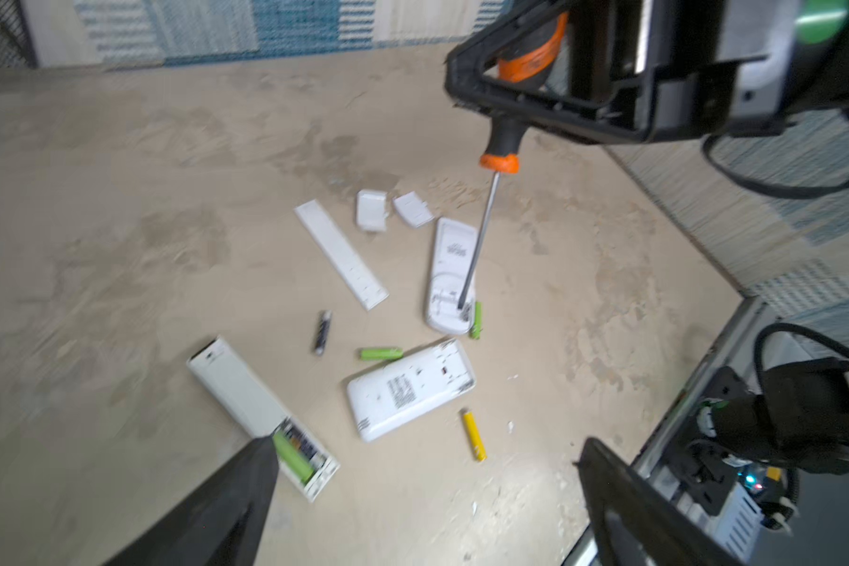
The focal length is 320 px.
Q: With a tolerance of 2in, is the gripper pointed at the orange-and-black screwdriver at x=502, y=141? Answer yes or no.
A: no
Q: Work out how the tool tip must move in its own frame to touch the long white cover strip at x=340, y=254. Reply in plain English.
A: Using the gripper's own axes, the move from the fingertips to the long white cover strip at x=340, y=254 is 3.7in to the left, 2.4in down and 11.0in forward.
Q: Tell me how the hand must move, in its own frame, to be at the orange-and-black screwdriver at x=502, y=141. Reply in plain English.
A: It's 1.5in to the right, 2.9in up and 3.8in forward in the gripper's frame.
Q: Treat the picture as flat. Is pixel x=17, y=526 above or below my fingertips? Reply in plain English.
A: In the picture, pixel x=17, y=526 is below the fingertips.
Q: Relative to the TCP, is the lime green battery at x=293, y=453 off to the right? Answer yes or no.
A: no
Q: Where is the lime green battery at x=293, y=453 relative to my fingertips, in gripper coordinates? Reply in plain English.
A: The hand-frame displacement from the fingertips to the lime green battery at x=293, y=453 is 4.1in to the left, 5.8in down and 4.2in forward.
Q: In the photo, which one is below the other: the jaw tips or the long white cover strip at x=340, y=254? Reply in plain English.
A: In the photo, the jaw tips are below the long white cover strip at x=340, y=254.
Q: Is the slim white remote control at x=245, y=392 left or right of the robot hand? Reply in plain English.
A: Left, as far as I can tell.
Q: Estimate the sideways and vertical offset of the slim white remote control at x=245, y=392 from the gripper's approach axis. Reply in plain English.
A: In the gripper frame, pointing the fingers straight at the slim white remote control at x=245, y=392 calls for a shift of 5.8in to the left and 4.5in down.
